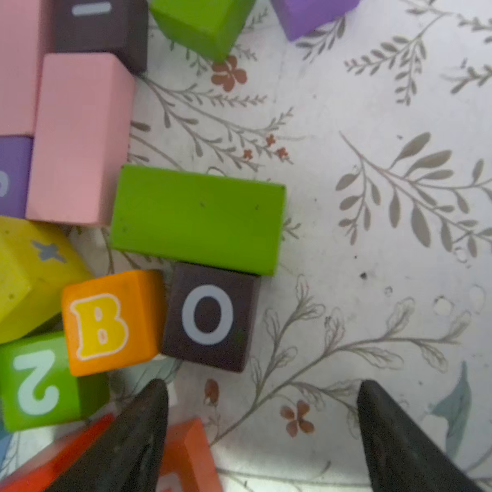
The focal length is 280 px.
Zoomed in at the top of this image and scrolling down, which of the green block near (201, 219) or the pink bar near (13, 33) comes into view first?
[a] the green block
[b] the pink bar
b
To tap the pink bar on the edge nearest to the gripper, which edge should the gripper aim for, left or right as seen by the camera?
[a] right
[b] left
a
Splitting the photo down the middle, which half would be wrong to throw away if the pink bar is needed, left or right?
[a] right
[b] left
b
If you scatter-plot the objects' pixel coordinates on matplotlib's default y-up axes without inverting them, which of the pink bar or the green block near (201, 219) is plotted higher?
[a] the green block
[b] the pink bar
a
